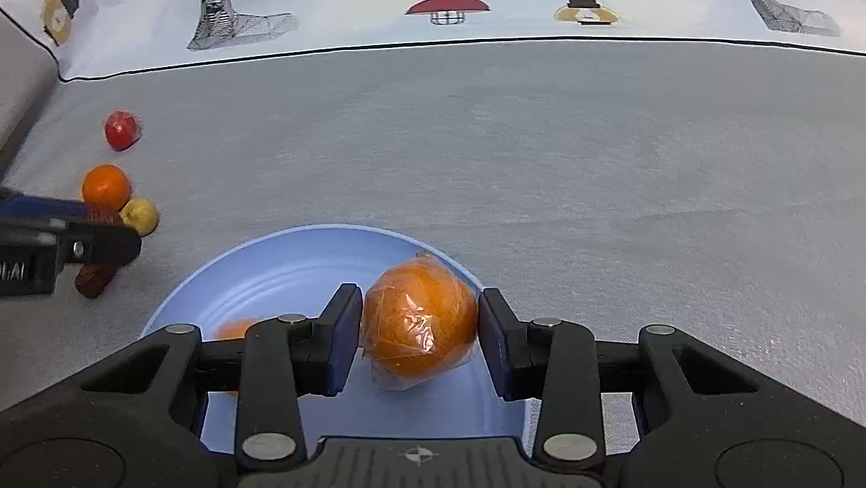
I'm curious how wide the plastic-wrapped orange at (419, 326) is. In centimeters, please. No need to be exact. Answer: Around 3 cm, I'd say.
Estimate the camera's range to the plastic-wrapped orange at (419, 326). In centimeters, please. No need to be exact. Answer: Looks like 14 cm.
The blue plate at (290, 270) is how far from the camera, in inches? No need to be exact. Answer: The depth is 11 in.
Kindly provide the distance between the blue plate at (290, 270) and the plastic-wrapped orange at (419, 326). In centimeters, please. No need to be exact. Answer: About 17 cm apart.
